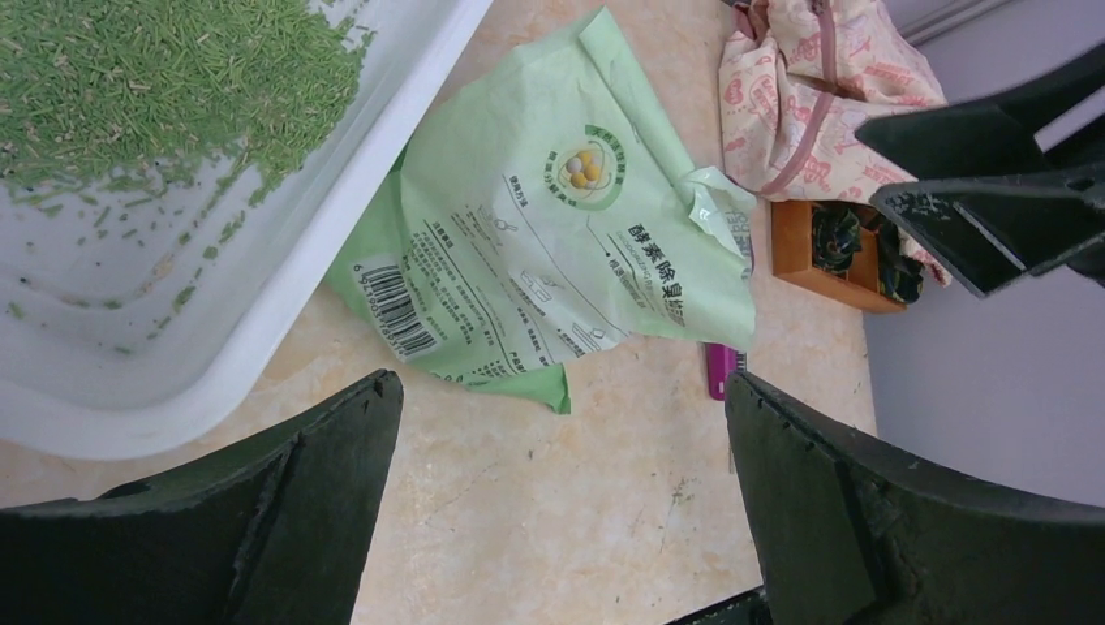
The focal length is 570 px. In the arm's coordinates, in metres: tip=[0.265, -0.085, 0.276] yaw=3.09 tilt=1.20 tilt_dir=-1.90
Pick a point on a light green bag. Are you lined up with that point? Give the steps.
Light green bag: at (546, 240)
Going straight down, the gripper lands at: (326, 422)
Error right in the image ≈ 0.073 m
Error up in the image ≈ 0.095 m
Image right, in the arm's axes = (cos(yaw), sin(yaw)) = (cos(3.09), sin(3.09)) = (-0.999, 0.052)
Image up, in the arm's axes = (-sin(yaw), cos(yaw)) = (-0.052, -0.999)
Move = error right · image right + error up · image up = 0.073 · (-0.999, 0.052) + 0.095 · (-0.052, -0.999) = (-0.078, -0.091) m
New position = tip + move = (0.265, -0.085) + (-0.078, -0.091) = (0.187, -0.176) m
Distance to move = √((-0.078)² + (-0.091)²) = 0.120 m
Lined up (within 0.02 m)? 0.120 ≥ 0.02, so no
